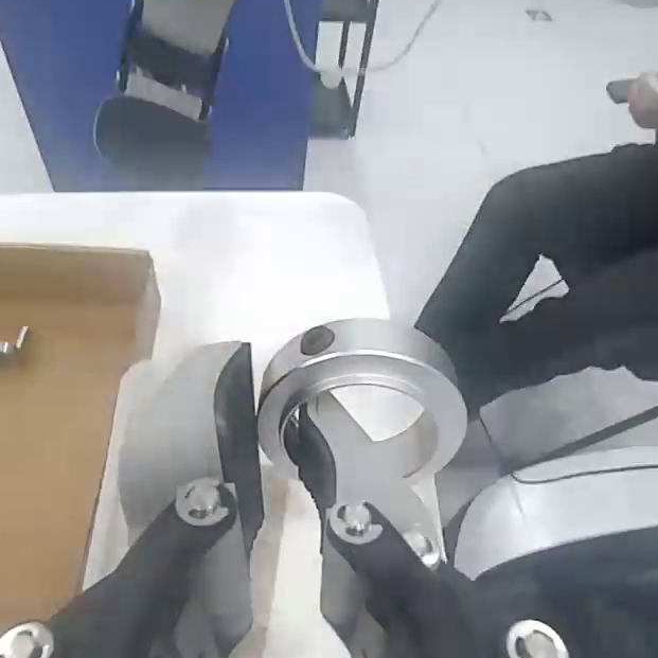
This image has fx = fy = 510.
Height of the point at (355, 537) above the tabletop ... 11.3 inches
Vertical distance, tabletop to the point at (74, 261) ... 2.3 inches
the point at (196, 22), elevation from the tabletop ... 10.4 inches
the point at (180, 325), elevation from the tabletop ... 0.0 inches
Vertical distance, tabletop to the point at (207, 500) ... 11.2 inches
